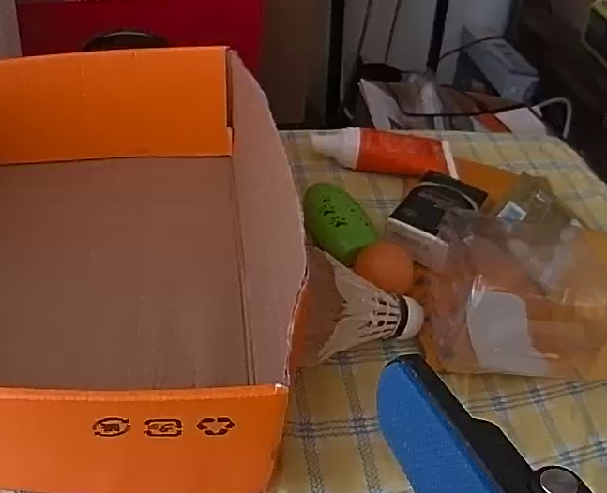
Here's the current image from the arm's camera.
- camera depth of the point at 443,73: 124 centimetres
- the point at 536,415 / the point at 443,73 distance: 105 centimetres
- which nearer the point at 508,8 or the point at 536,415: the point at 536,415
